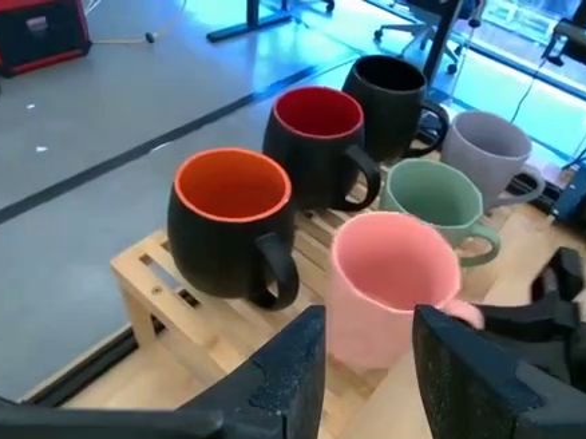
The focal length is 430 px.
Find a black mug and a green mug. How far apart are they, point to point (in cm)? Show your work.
Black mug: pixel (311, 159), depth ≈ 40.6 cm
Green mug: pixel (432, 193), depth ≈ 41.4 cm
Gap across the image ≈ 12.0 cm
Depth gap = 41.4 - 40.6 = 0.8 cm
Straight-line distance = √(gap across the image² + depth gap²) = √(12.0² + 0.8²) = 12.0 cm
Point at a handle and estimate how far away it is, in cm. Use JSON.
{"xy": [355, 153], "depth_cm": 40.9}
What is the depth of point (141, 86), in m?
2.290
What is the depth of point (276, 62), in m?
2.739
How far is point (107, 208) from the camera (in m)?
1.709
